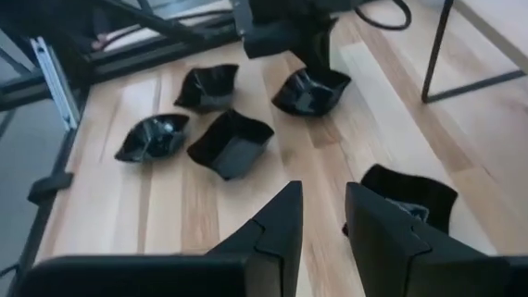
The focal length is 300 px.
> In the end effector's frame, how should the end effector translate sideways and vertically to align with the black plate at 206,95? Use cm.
Left by 14.5 cm, down by 3.7 cm.
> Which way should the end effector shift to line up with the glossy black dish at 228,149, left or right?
Left.
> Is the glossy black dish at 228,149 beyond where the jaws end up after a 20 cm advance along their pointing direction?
Yep.
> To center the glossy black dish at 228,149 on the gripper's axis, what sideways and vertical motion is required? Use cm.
Left by 9.9 cm, down by 9.3 cm.
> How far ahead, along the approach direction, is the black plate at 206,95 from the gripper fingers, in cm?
34.9 cm.
